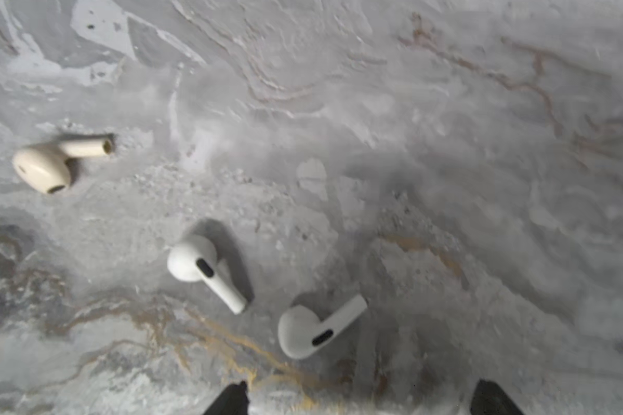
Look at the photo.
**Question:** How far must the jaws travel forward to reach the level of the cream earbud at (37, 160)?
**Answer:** Along where the gripper points, the separation between its tips and the cream earbud at (37, 160) is 5.9 centimeters.

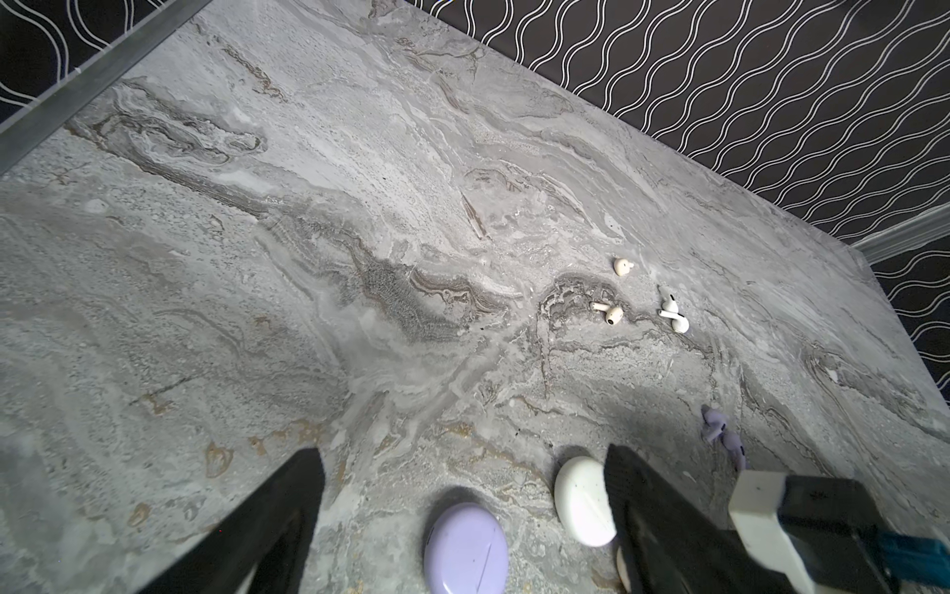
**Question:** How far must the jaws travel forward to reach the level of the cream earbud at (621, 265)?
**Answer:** Along where the gripper points, the separation between its tips and the cream earbud at (621, 265) is 26.7 centimeters.

